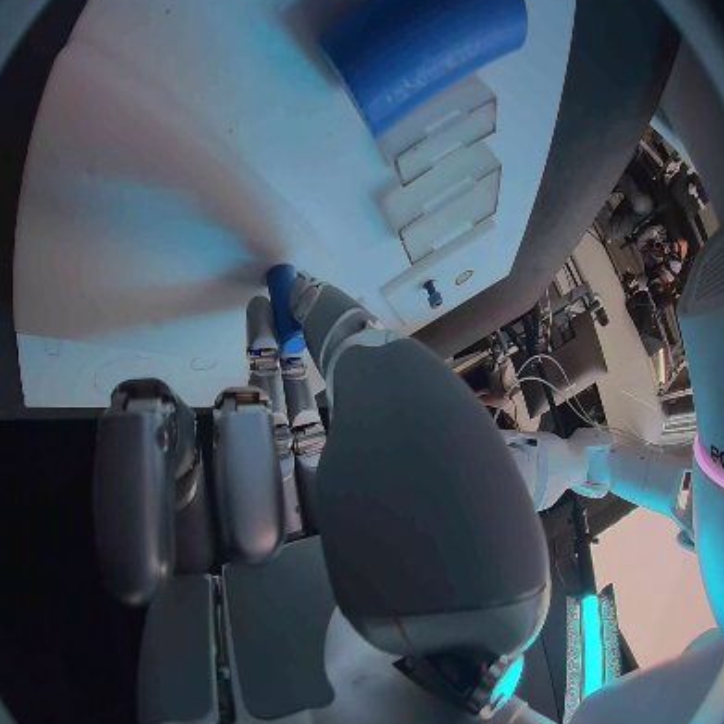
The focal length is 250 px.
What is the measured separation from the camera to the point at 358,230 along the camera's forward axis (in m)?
0.15

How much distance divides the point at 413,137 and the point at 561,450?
44.5cm

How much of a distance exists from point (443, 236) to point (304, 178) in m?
0.10

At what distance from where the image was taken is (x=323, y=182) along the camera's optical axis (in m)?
0.11

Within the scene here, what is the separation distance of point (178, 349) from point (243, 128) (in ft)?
0.45

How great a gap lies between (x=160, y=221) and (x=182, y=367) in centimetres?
12.5

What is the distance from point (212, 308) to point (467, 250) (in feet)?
0.68

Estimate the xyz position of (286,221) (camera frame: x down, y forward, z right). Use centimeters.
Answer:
(-5.9, 12.0, -3.9)

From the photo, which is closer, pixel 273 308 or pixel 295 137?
pixel 295 137

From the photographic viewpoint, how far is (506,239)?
235 mm

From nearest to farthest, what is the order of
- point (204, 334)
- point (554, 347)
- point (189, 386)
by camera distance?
point (204, 334) → point (189, 386) → point (554, 347)

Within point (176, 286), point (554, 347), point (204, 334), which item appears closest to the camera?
point (176, 286)

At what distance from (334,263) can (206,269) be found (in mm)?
82

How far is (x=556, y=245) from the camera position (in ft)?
1.03

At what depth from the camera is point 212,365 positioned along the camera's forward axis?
0.20 metres

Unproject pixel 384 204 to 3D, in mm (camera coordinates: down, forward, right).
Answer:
(-74, 137, 13)

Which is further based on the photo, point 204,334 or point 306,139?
point 204,334

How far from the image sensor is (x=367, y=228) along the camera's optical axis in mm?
151

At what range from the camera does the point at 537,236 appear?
0.26m

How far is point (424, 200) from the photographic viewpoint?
12.5 centimetres

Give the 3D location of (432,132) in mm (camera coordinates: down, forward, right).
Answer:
(-87, 98, 34)

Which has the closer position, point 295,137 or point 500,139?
point 295,137

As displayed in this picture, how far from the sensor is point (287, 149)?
88 millimetres
